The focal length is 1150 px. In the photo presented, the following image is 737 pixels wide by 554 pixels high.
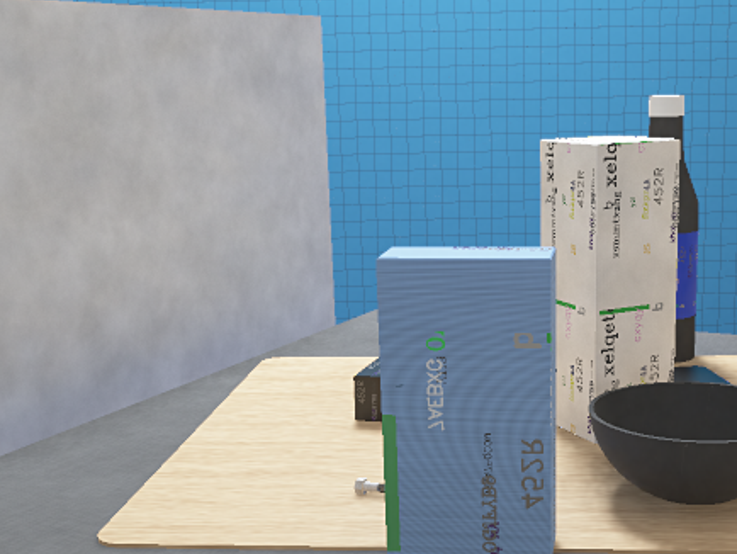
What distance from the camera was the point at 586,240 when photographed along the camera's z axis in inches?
30.66

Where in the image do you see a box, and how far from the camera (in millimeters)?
[610, 265], 775 millimeters

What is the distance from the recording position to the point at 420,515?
2.003 ft

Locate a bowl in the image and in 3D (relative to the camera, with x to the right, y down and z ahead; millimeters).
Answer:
(697, 418), at (217, 93, 747)

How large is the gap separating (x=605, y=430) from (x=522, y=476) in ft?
0.320

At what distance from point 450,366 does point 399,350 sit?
2.8 cm

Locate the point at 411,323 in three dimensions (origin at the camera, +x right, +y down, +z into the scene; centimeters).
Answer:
(2.2, 2.4, 59.3)

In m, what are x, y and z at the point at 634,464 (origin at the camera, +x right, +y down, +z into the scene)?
(0.155, 0.109, 0.658)

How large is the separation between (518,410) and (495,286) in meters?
0.066

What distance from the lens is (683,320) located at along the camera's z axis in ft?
3.285

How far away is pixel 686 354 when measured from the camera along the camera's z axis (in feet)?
3.311

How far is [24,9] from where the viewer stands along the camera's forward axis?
929 millimetres

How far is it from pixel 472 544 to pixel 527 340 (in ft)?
0.382

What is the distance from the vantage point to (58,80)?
96.3 cm

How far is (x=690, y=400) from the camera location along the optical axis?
75.1 centimetres

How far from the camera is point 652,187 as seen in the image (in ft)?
2.558
